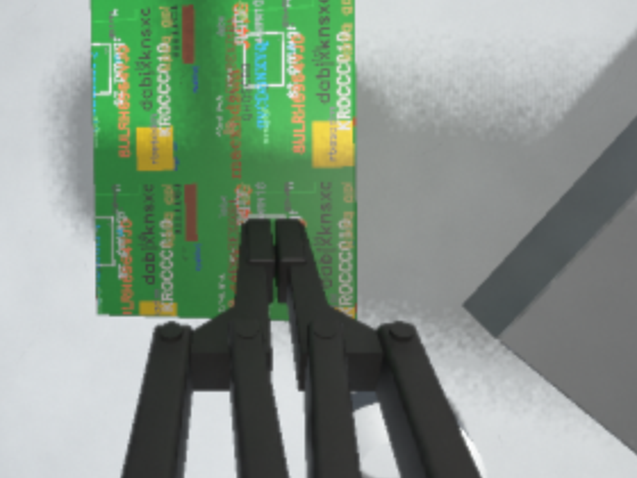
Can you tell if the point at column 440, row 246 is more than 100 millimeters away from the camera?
Yes.
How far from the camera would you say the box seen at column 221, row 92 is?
Close to 152 millimeters.
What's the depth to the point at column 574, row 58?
230 millimeters, roughly.
